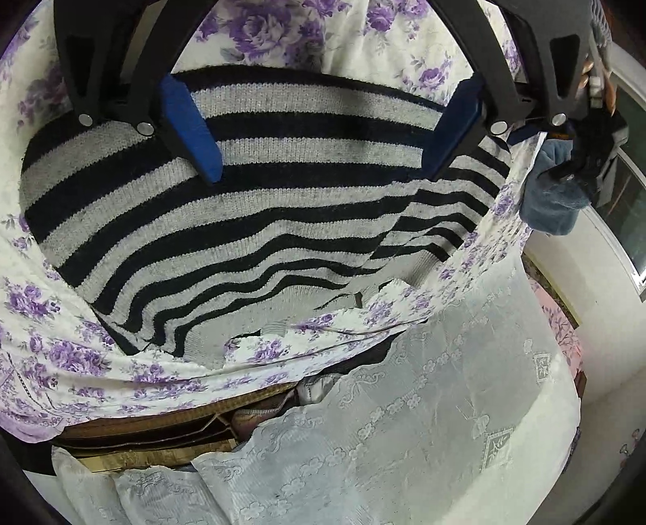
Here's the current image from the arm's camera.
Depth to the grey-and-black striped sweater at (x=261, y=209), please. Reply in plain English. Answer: Close to 132 millimeters.
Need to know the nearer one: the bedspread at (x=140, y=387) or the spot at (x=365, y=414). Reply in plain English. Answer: The bedspread at (x=140, y=387), I think.
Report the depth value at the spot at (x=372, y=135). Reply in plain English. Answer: The spot at (x=372, y=135) sits about 130 millimeters away.
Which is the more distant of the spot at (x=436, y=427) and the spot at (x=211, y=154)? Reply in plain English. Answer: The spot at (x=436, y=427).
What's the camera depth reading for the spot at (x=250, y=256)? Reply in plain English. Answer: 153 millimeters or so.
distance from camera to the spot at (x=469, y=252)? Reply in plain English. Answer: 466 millimeters from the camera.
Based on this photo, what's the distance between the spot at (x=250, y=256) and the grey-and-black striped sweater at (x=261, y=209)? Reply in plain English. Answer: They're about 36 millimeters apart.
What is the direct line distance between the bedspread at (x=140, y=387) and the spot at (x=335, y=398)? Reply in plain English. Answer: Looks like 460 millimeters.
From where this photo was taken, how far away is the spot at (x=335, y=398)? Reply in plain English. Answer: Roughly 523 millimeters from the viewpoint.
